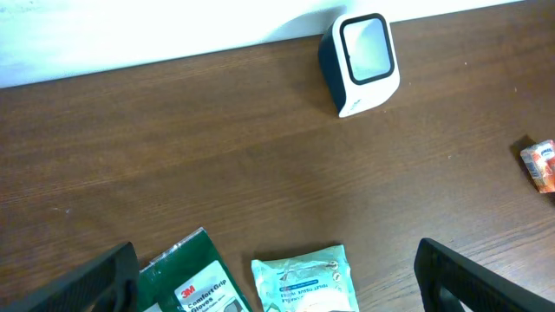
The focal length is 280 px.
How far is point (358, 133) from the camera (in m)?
0.432
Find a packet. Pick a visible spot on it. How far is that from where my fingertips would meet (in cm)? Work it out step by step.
Where the fingertips would meet: pixel (275, 256), depth ≈ 9.5 cm
Packet: pixel (303, 282), depth ≈ 34.0 cm
Ahead = object depth − fingertip depth = 34.0 − 9.5 = 24.5 cm
Right of the fingertips ≈ 3.2 cm
Down from the fingertips ≈ 12.0 cm
Total distance = √(ahead² + right² + down²) = √(24.5² + 3.2² + 12.0²) = 27.5 cm
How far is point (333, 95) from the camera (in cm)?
42.4
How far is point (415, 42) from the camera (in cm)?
48.9
